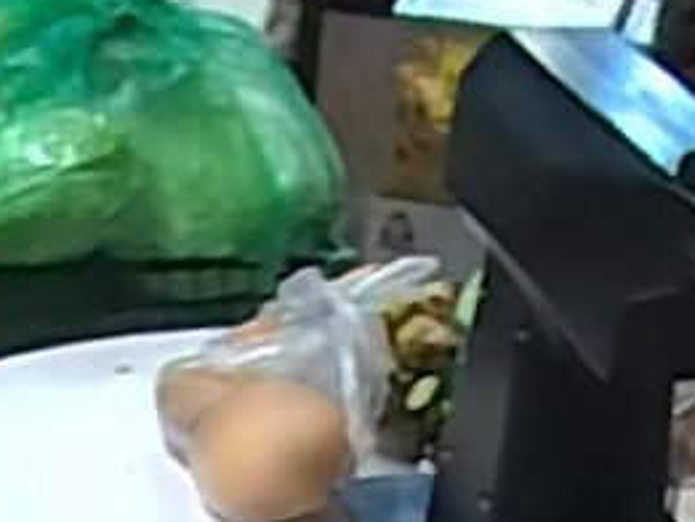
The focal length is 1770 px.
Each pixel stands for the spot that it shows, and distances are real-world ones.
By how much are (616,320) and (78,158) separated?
73.3 cm

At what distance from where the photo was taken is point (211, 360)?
1234 mm

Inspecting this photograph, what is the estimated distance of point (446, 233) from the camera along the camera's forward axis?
114.76 inches

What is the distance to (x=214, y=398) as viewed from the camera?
3.841 feet

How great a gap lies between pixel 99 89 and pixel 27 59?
68 millimetres

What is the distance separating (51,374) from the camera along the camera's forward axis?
1.333 meters

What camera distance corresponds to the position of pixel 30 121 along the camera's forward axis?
4.858ft

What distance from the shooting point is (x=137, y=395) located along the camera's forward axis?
1326mm

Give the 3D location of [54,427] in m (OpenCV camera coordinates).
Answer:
(-0.215, 0.122, 1.283)

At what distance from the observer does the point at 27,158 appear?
147.8 cm

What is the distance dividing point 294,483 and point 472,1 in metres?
1.404

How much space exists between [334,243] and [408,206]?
1.093 meters

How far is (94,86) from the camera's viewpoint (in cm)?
153.9

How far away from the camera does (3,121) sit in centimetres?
146.1

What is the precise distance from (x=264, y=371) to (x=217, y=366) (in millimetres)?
46

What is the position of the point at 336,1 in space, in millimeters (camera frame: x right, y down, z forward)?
(-17, -379, 2590)

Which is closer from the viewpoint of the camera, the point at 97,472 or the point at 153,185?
the point at 97,472

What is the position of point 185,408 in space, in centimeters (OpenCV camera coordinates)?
(-11.0, 10.0, 118.8)

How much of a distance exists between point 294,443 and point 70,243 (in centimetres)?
44.1
